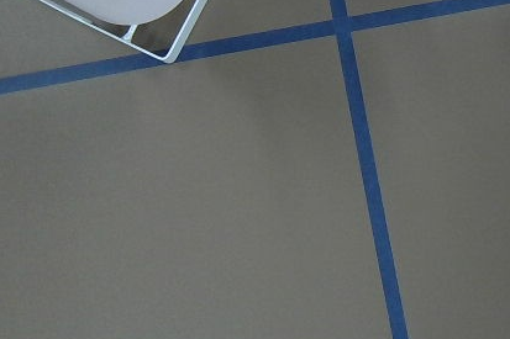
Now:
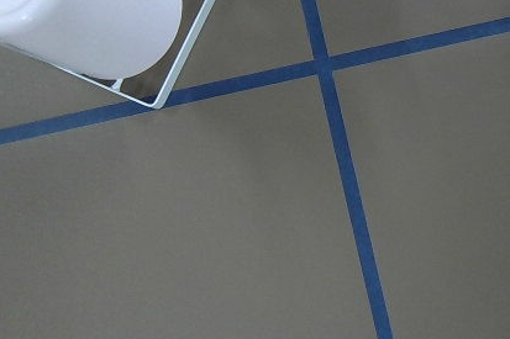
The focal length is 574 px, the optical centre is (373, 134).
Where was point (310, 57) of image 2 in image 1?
[329, 16]
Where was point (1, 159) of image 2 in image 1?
[6, 109]
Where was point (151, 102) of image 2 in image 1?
[163, 56]
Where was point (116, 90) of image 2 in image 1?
[127, 41]
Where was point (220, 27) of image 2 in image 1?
out of view
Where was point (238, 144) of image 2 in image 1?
[252, 104]
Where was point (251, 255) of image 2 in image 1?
[261, 218]
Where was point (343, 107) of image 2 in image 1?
[361, 70]
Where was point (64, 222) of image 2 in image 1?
[70, 176]
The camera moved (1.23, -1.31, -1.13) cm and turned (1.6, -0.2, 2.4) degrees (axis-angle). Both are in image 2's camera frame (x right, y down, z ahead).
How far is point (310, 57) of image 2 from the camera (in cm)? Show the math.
Same point in image 1: (329, 16)
Lens distortion: small
Corrected for the turn = (329, 16) rotated by (-1.6, 0.2, -2.4) degrees = (327, 35)
Disparity in y = 35 - 57 = -22 px
Pixels from centre = 35 - 134 = -99 px
Depth = (focal length * move down - pixels from centre * move ahead) / disparity = (574 * (-1.31) - (-99) * (-1.13)) / (-22) = (-751.94 - 111.87) / (-22) = -863.81 / (-22) = 39.3 cm
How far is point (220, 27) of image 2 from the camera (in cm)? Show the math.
Same point in image 1: out of view, so can't triangulate
Depth by eye: about 38.3 cm
